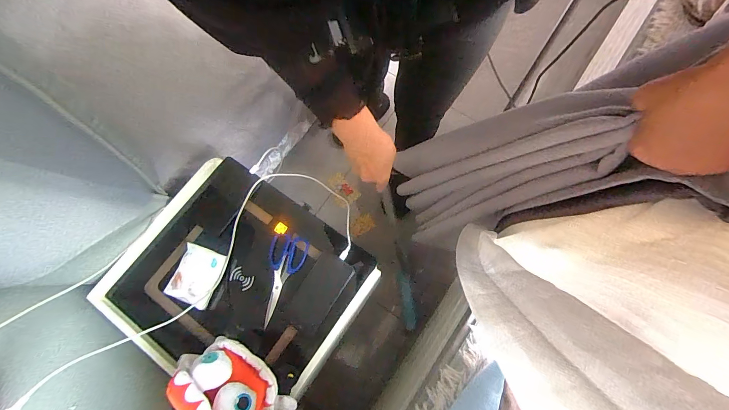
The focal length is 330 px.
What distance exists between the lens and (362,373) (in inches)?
37.89

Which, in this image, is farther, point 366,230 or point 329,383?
point 366,230

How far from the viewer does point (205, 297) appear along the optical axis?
63.9cm

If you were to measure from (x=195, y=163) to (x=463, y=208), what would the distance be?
63.6 centimetres

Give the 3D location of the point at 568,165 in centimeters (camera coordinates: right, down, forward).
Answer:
(26.5, -5.1, 43.6)

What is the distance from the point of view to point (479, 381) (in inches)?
16.21

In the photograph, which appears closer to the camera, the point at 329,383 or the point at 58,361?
the point at 58,361

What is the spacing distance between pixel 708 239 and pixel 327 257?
0.55 meters

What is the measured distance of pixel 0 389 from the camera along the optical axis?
0.44 m

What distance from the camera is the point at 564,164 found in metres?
0.44

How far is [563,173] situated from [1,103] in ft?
2.86

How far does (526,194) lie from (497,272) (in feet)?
0.67

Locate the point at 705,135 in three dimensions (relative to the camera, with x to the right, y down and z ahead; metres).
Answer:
(0.278, -0.057, 0.273)

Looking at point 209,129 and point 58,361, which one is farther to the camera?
point 209,129

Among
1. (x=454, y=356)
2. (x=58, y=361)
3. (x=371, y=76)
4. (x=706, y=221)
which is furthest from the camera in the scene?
(x=58, y=361)

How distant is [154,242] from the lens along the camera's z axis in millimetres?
706

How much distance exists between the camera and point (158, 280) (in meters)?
0.68

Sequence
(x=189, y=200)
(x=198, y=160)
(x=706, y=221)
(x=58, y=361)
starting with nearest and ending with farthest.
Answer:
(x=706, y=221)
(x=58, y=361)
(x=189, y=200)
(x=198, y=160)

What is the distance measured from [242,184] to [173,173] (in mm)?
184

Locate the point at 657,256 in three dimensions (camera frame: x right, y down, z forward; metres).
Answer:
(0.260, 0.046, 0.298)

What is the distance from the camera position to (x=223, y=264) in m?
0.67

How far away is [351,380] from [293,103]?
0.84 m

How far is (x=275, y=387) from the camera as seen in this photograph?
1.686 feet
